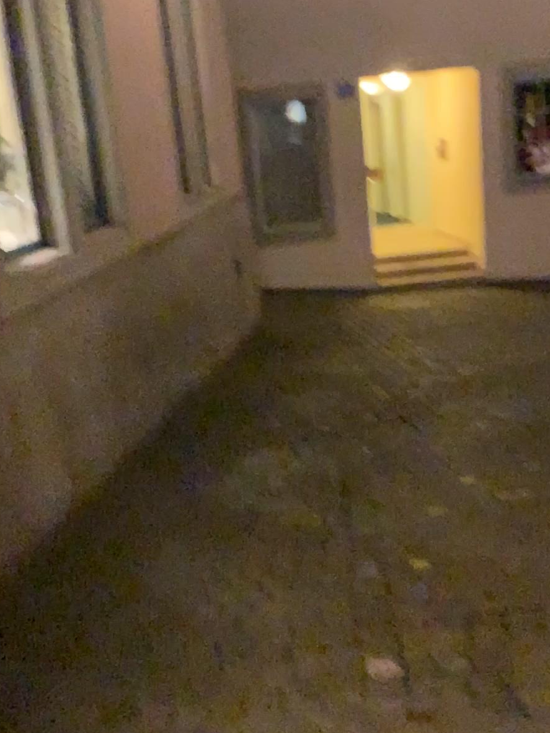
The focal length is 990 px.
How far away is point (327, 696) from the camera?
2669 mm

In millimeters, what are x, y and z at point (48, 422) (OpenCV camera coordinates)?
(-947, 236, 4206)

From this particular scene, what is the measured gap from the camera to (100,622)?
3.31 meters

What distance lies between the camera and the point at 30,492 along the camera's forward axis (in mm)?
3909

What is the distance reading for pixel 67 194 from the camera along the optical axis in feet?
16.3

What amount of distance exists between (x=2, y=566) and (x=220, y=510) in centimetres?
119

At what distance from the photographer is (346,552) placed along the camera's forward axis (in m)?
3.84

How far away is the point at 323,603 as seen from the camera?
334cm

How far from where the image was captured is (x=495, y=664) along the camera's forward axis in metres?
2.76

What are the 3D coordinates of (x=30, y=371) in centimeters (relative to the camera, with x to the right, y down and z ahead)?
(-99, 2, 406)

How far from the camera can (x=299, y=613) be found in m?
3.28

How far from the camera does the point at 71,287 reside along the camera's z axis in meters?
4.70

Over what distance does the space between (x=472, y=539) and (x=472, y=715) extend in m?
1.40

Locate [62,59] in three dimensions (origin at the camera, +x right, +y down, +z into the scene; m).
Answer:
(-1.04, -1.51, 4.95)
